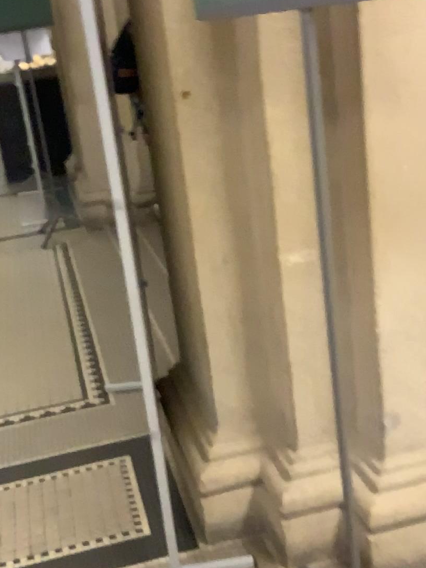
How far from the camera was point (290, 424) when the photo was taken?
7.58 feet

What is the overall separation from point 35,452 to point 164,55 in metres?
1.59

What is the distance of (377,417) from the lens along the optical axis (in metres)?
2.13

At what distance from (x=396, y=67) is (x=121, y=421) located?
184 cm

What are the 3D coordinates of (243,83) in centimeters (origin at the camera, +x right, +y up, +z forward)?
(7, 49, 207)

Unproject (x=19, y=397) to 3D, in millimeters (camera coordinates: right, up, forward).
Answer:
(-811, -476, 3526)

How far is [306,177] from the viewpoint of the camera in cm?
200

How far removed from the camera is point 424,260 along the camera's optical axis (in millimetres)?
2028

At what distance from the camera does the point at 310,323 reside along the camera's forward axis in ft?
7.00

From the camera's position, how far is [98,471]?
2846 mm

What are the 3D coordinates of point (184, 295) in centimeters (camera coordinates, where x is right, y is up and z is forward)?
(-8, -3, 238)

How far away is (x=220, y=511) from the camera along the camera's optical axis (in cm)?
243

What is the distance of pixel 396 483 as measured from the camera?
2142 millimetres

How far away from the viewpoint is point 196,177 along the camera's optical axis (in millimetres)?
2181
